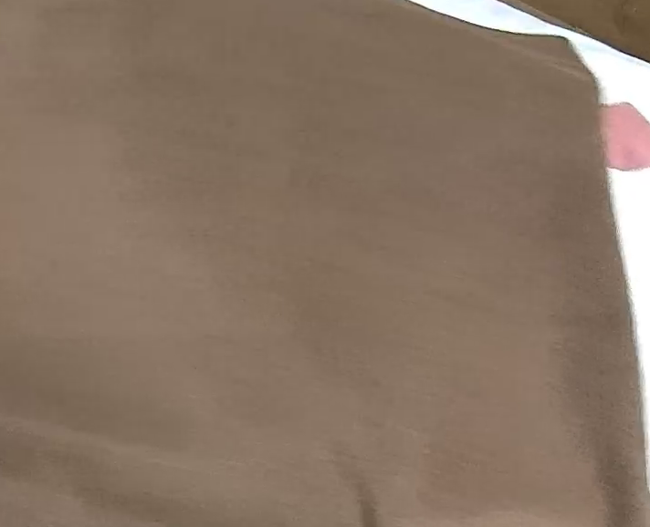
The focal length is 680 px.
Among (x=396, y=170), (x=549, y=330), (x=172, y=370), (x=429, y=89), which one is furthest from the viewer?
(x=429, y=89)

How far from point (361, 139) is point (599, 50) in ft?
0.688

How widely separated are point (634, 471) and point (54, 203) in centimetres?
21.0

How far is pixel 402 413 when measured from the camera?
187mm

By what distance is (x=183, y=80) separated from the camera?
0.907 feet

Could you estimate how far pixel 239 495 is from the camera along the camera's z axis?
6.43 inches

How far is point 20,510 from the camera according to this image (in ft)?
0.495

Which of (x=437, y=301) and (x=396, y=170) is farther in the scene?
(x=396, y=170)

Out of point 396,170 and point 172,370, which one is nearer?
point 172,370

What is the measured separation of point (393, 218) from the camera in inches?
9.27

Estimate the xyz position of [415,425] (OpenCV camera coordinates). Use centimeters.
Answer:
(2.6, 4.5, 18.5)

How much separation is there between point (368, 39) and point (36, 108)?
0.152 metres

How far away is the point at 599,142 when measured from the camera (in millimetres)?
287

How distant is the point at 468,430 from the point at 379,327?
4.1 cm

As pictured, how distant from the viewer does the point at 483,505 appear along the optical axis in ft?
0.560

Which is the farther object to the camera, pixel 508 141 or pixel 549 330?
pixel 508 141

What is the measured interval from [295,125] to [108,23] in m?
0.121

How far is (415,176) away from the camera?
0.824 ft

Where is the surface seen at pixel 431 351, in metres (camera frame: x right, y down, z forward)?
(0.032, 0.026, 0.202)

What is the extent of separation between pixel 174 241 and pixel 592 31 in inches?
14.13

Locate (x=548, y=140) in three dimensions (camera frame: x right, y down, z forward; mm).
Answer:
(95, -55, 280)

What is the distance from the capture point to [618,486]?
18.1 cm

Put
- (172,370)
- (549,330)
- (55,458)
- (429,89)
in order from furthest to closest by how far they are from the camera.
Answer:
(429,89), (549,330), (172,370), (55,458)
